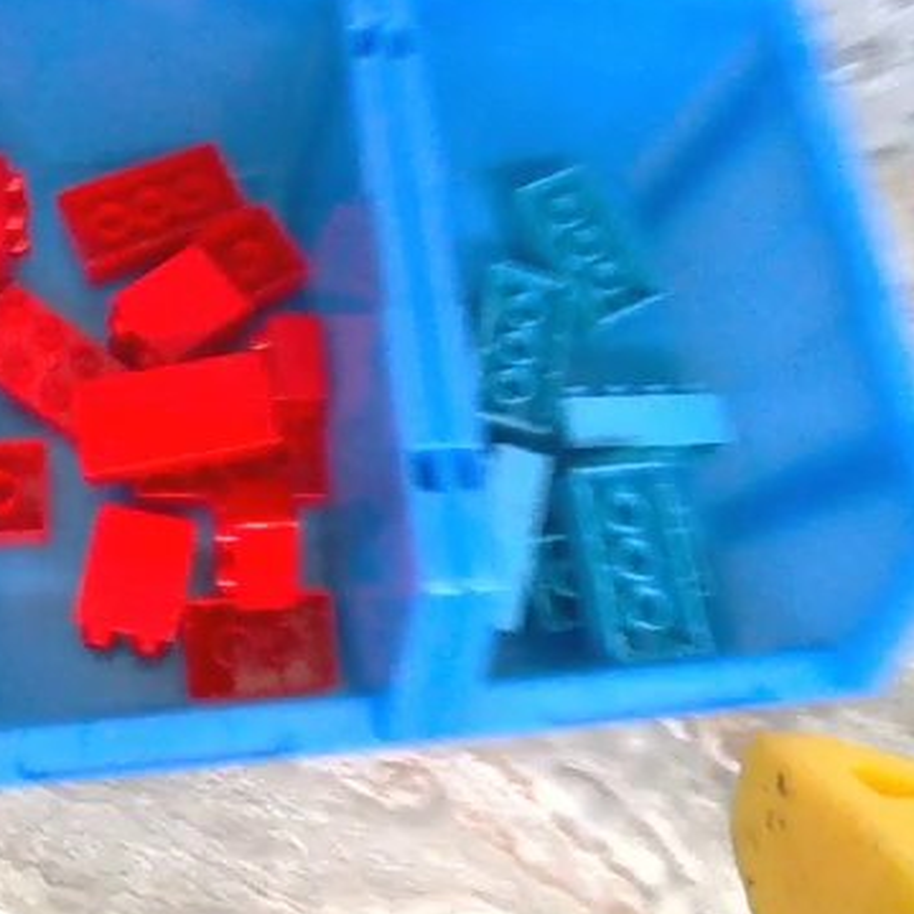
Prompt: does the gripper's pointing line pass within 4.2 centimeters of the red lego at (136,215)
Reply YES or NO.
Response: NO.

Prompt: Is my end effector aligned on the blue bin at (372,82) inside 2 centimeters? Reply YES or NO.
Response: NO.

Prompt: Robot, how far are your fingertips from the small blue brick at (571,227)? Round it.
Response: 34 centimeters.

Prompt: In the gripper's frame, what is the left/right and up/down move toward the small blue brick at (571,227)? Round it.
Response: 9 centimeters right, 3 centimeters down.

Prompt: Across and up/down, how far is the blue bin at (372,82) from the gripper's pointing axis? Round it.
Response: 1 centimeter right, 3 centimeters up.

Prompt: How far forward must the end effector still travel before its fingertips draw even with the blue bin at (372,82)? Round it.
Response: 24 centimeters.

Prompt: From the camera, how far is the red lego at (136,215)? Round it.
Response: 37 centimeters.

